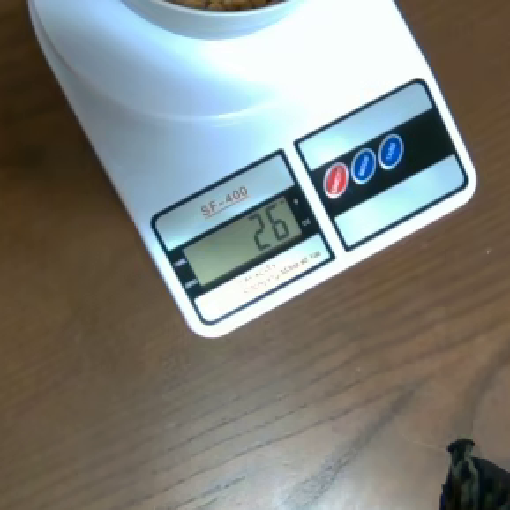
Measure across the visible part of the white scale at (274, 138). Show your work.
True span ≈ 15.2 cm
Opposite edges: (102, 165), (397, 9)
Apparent span = √((397 − 102)² + (165 − 9)²) = 334 px
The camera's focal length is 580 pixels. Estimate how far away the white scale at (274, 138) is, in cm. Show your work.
Depth = focal length × true span / apparent span = 580 × 15.2 / 334 = 26.4 cm
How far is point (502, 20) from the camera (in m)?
0.285
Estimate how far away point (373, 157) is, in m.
0.260
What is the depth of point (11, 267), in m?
0.270
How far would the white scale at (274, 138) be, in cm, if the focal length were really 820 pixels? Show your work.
Depth = focal length × true span / apparent span = 820 × 15.2 / 334 = 37.3 cm
